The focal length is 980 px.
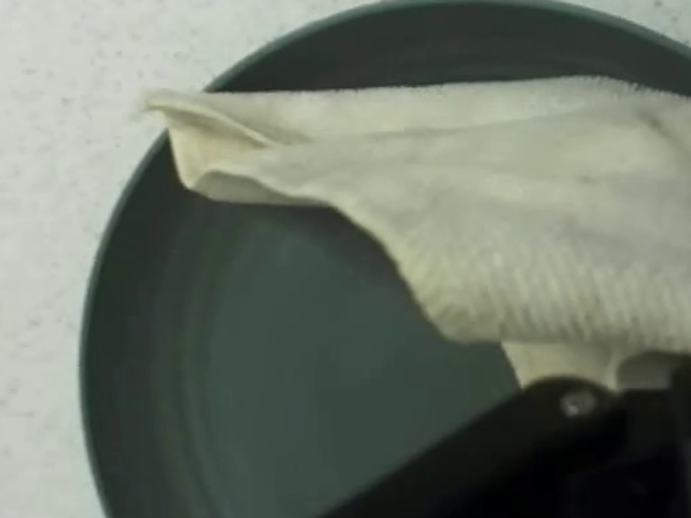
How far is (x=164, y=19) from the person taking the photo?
0.328 meters

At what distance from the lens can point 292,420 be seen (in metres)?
0.334

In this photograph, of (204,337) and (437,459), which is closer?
(437,459)

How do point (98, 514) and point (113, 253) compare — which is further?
point (98, 514)

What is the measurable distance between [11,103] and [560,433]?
289 millimetres

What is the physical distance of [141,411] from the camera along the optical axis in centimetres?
33.5

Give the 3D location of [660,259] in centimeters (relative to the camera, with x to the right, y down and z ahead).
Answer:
(5.1, 0.0, 15.4)

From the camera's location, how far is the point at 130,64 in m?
0.336

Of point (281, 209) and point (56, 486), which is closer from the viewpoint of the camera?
point (281, 209)

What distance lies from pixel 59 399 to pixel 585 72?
0.225 m

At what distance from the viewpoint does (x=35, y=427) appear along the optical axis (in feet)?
1.267

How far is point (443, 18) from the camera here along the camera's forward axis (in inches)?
10.25

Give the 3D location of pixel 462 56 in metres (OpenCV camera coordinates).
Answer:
(0.033, -0.057, 0.274)

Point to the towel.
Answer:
(547, 212)

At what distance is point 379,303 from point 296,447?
0.059 m

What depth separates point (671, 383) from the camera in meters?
0.122

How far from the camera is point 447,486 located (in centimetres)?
10.6

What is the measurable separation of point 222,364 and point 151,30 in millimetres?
111
